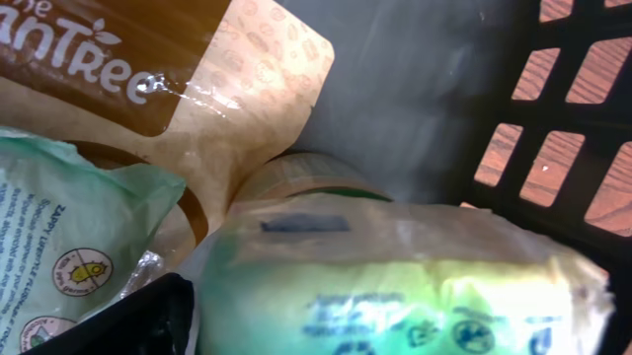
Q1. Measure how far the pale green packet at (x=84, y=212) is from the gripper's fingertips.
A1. 6.5 centimetres

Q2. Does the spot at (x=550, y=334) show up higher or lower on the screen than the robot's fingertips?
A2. lower

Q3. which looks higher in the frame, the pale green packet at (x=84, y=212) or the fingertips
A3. the pale green packet at (x=84, y=212)

